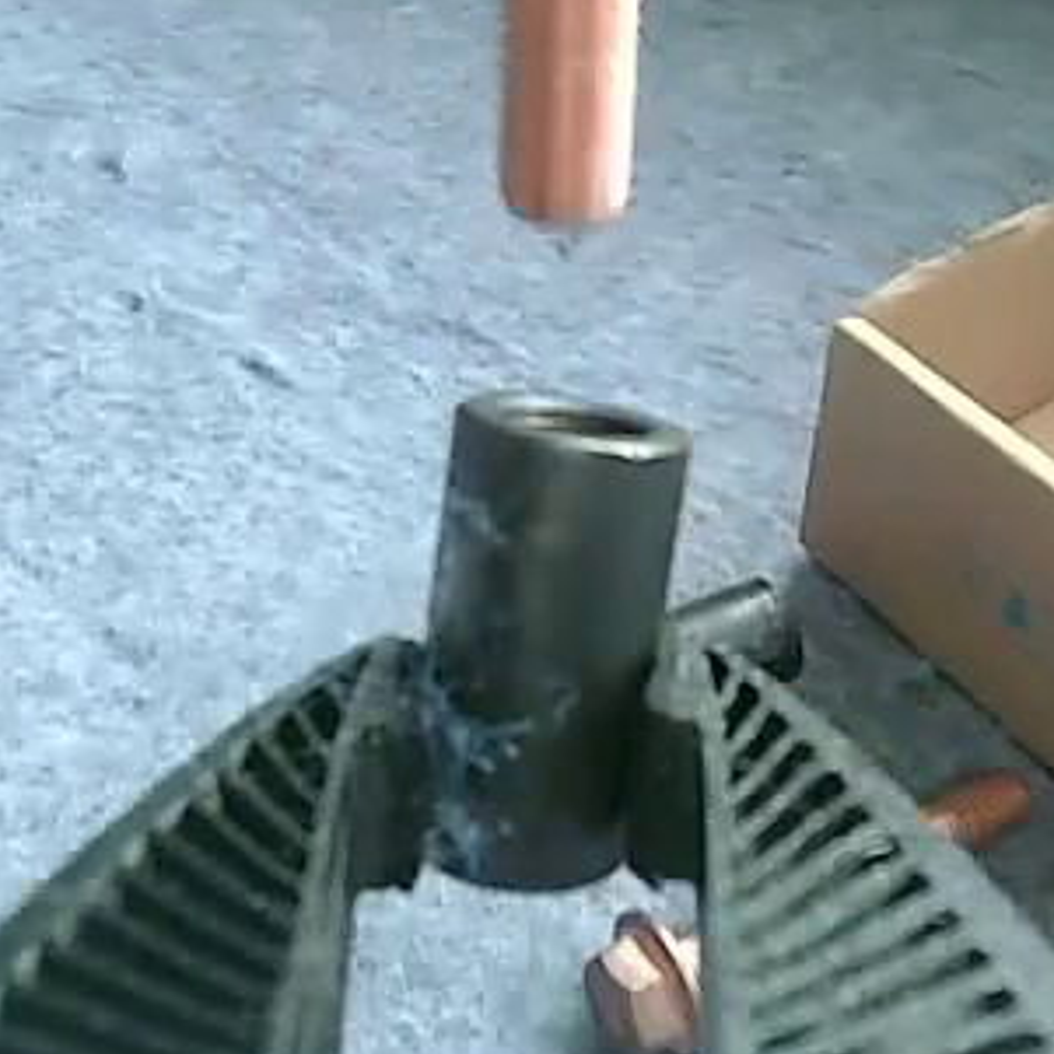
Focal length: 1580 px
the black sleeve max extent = 3.5 centimeters
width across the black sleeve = 1.6 centimeters
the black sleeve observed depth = 10.9 centimeters
